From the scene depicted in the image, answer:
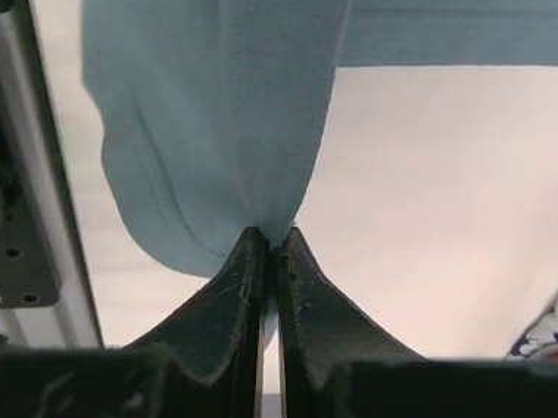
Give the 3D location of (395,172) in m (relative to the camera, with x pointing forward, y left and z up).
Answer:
(0.283, -0.057, 0.018)

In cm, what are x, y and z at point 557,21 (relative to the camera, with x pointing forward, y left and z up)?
(22.2, -11.2, 7.5)

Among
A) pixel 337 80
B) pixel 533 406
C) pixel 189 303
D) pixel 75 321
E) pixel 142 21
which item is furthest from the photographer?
pixel 75 321

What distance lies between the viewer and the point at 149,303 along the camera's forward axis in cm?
35.3

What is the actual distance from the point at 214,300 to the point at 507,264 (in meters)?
0.292

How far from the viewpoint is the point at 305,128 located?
160 mm

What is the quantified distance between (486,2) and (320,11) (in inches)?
3.98

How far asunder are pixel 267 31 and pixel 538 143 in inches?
7.14

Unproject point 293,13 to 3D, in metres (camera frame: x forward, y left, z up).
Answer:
(0.145, -0.004, 0.050)

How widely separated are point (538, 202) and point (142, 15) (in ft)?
0.741

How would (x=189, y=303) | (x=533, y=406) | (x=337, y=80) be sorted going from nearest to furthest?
(x=533, y=406) < (x=189, y=303) < (x=337, y=80)

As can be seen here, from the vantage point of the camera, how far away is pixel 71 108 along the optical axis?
0.782 ft

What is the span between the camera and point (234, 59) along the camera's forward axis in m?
0.150

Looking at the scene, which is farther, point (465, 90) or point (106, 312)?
point (106, 312)

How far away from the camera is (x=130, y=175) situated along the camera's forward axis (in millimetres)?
254

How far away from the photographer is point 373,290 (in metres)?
0.359

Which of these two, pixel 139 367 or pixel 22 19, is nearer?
pixel 139 367

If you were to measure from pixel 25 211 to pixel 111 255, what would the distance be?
58mm

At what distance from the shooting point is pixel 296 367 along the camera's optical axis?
0.067 m

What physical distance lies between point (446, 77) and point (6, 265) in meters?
0.235

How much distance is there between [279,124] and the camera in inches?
6.23

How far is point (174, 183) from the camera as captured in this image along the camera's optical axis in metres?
0.243

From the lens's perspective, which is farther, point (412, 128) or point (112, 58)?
point (412, 128)
